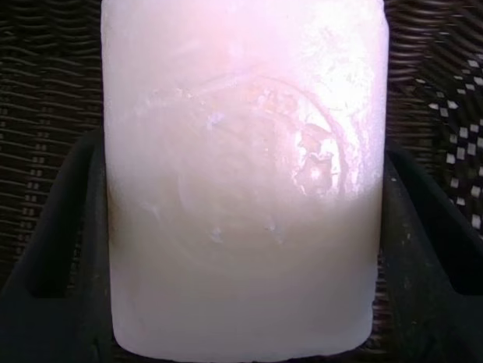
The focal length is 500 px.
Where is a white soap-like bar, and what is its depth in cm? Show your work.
Pixel: (246, 42)
Opposite edges: (107, 162), (382, 162)
Size in the image = 382 − 107 = 275 px
Actual size ≈ 6.4 cm
Depth = focal length × actual size / size in the image = 500 × 6.4 / 275 = 11.6 cm
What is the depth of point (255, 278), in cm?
11.4
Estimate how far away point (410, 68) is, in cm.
23.5
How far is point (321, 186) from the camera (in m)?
0.112
